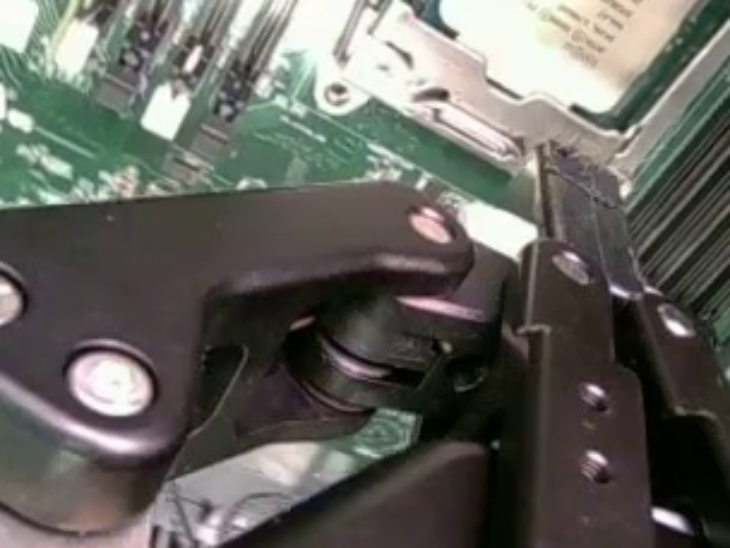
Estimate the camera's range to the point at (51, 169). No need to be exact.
about 0.22 metres
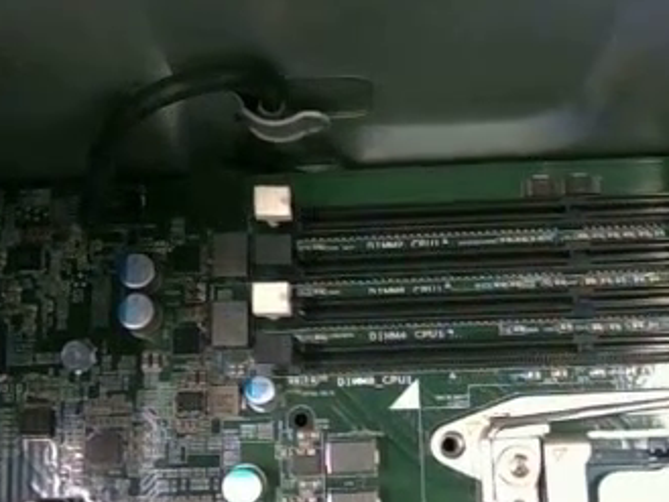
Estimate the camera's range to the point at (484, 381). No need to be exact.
about 0.17 metres
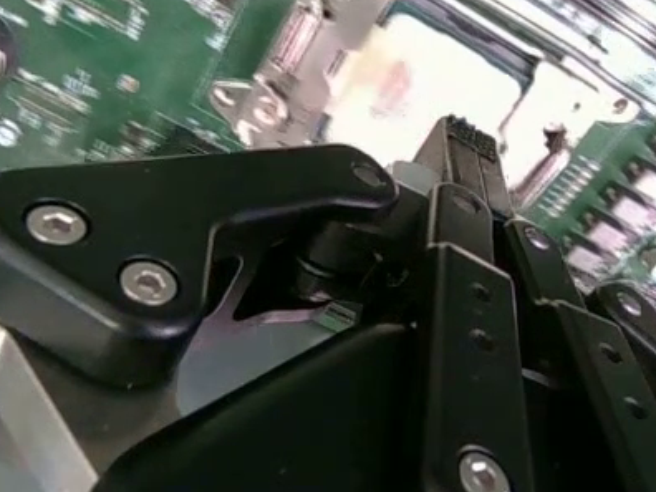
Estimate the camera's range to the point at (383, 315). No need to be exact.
about 0.10 metres
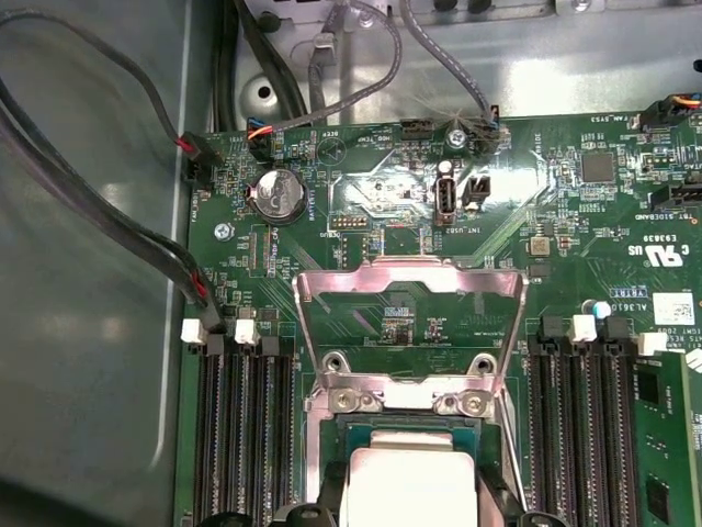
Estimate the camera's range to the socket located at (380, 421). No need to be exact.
about 0.16 metres
